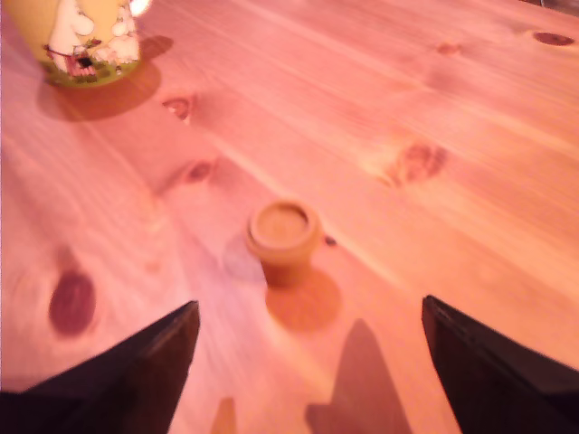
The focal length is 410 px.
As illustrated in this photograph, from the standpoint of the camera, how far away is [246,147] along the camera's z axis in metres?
0.23

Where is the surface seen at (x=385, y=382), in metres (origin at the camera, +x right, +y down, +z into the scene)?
(0.033, 0.057, 0.143)

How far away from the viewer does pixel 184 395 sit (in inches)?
5.64

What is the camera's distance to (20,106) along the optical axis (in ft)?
0.88

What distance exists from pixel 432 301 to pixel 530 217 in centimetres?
10.0

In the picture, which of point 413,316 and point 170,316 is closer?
point 170,316

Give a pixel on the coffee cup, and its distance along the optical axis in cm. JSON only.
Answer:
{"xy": [86, 35], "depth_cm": 25.7}

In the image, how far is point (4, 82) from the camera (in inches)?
11.48

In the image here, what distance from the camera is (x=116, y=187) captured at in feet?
0.70

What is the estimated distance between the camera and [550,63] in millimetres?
282

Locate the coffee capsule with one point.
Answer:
[283, 239]

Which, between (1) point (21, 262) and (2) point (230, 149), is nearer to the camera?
(1) point (21, 262)

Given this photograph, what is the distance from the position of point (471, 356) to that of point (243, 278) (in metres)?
0.10

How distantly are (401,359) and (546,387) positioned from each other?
0.08 metres

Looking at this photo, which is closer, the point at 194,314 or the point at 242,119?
the point at 194,314

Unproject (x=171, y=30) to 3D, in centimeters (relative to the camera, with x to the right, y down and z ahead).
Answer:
(-9.9, -15.6, 33.6)

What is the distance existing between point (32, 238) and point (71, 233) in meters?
0.02

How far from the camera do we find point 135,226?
0.642ft

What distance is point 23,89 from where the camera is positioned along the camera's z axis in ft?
0.93
